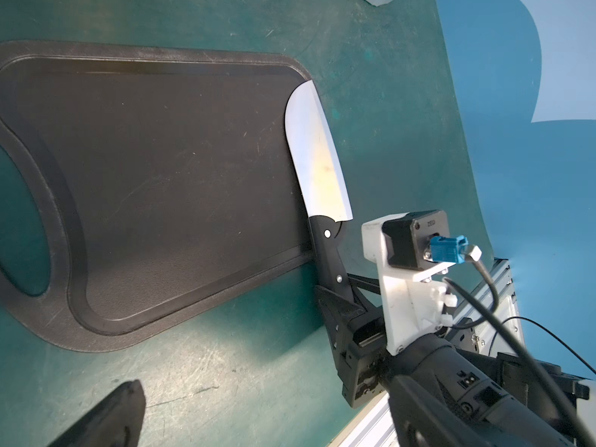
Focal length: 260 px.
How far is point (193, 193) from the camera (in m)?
0.22
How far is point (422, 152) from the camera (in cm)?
39.6
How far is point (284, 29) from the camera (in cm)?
27.5
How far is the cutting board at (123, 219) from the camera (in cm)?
18.4
